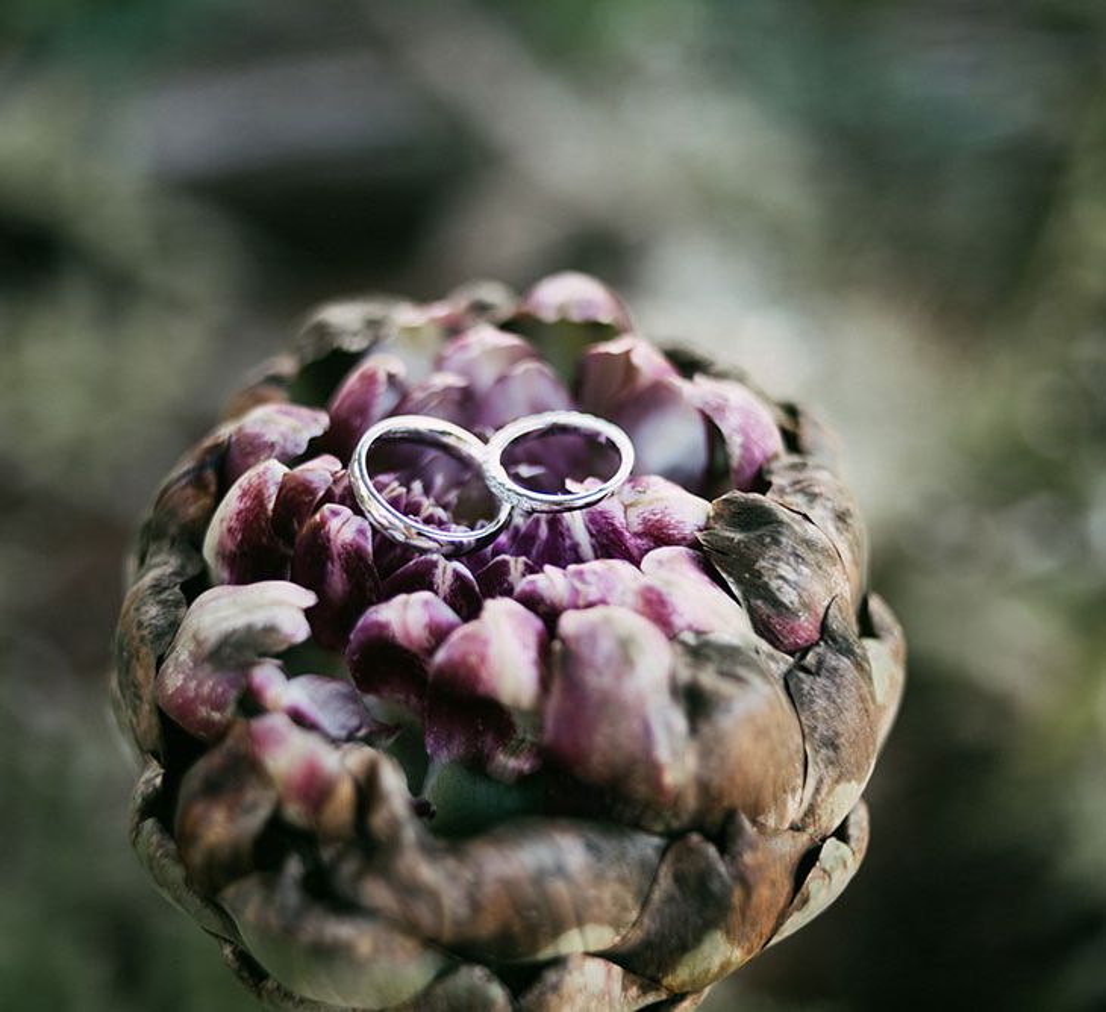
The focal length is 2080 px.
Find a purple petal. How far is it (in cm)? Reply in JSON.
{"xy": [615, 705], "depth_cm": 24.7}
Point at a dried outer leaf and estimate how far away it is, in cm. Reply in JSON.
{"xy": [511, 885], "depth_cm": 24.3}
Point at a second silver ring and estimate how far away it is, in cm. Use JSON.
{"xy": [555, 427], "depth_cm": 28.9}
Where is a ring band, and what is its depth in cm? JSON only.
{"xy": [400, 518], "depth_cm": 26.8}
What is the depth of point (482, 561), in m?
0.272
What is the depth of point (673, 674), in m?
0.251
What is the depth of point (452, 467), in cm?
29.6
